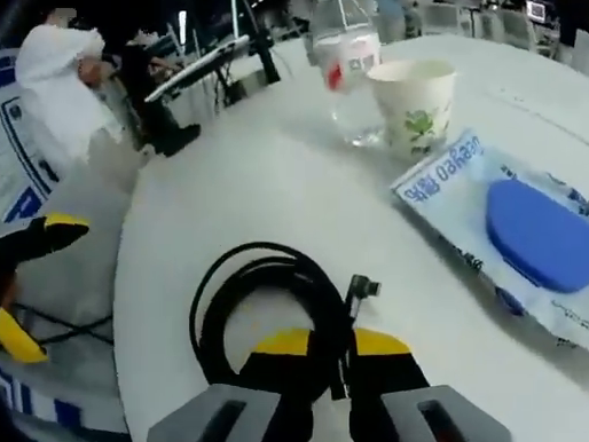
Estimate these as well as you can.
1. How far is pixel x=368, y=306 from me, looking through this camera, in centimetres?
13 cm.
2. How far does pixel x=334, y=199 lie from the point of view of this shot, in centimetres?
20 cm.
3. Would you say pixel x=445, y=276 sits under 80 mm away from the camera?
No.
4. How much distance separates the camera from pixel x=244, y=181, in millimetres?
270 mm.
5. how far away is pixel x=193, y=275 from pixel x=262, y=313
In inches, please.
3 in.
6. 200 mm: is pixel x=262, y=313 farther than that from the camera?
No.
